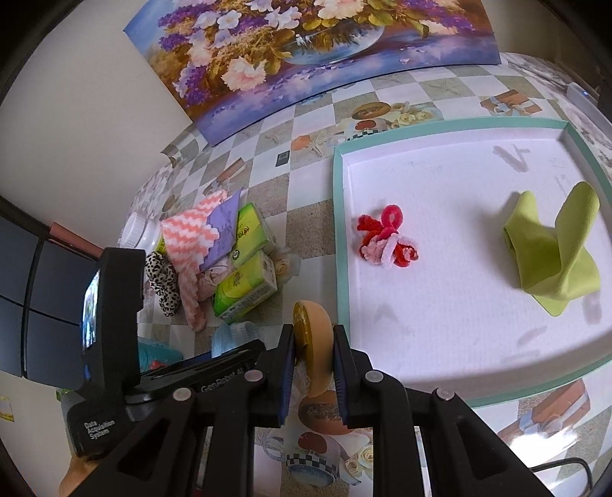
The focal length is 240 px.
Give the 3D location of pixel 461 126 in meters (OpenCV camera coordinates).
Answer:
(0.146, -0.137, 0.160)

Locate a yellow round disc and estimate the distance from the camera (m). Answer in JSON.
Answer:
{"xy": [311, 343], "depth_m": 0.101}

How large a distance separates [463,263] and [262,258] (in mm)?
172

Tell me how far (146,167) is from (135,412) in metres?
0.779

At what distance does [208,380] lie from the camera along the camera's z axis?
4.03 inches

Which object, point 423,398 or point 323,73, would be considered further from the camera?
point 323,73

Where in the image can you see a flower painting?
[306, 49]

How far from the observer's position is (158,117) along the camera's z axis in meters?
0.421

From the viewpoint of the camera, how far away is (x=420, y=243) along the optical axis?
0.171 metres

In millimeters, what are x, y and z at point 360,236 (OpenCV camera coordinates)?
(43, -28, 196)

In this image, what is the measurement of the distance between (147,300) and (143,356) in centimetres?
18.6

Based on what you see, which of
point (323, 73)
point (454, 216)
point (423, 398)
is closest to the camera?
point (423, 398)

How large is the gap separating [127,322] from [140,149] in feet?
2.319

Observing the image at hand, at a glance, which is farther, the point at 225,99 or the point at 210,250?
the point at 225,99

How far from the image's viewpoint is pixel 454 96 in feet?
0.639

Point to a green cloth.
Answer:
(550, 251)

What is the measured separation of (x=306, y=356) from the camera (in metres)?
0.104

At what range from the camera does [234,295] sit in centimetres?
20.4

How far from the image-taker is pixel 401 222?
0.573 feet

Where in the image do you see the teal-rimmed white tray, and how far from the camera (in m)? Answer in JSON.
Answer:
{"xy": [339, 214], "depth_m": 0.187}

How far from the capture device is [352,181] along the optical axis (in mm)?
219
